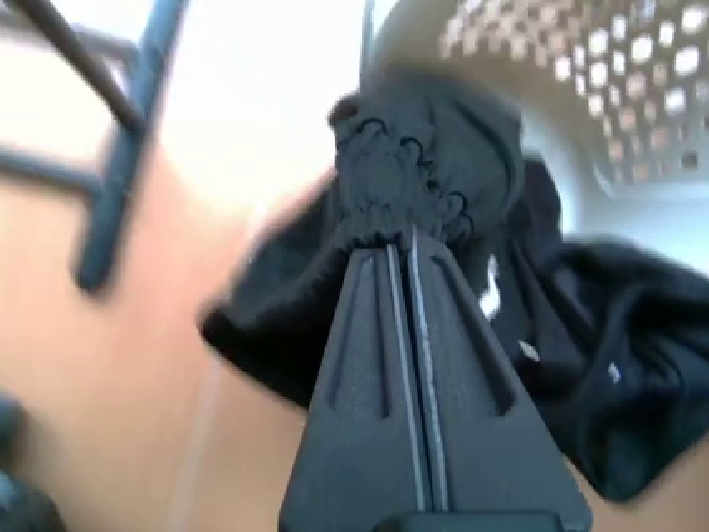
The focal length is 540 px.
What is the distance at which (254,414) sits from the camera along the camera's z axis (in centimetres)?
64.2

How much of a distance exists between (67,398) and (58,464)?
7.3cm

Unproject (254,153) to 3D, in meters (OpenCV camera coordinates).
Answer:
(-0.127, -0.142, 0.683)

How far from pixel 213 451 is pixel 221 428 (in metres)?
0.028

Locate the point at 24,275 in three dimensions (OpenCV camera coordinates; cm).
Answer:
(-38.8, 1.1, 62.7)

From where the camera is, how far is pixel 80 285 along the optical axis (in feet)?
2.043

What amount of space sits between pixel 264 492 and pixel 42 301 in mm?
344

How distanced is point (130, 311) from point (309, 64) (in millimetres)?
391

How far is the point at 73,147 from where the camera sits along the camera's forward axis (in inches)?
24.81

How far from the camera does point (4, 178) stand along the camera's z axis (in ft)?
2.050

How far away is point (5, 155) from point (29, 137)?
33 mm

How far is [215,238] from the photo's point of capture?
0.661 meters

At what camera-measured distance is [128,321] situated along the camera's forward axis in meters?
0.642

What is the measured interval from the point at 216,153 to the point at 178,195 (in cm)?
7.1

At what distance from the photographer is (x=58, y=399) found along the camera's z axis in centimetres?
60.8

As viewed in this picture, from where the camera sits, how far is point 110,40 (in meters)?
0.625

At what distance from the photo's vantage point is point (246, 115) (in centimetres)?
68.7

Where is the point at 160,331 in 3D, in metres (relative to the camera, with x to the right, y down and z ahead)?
(-0.233, 0.079, 0.642)
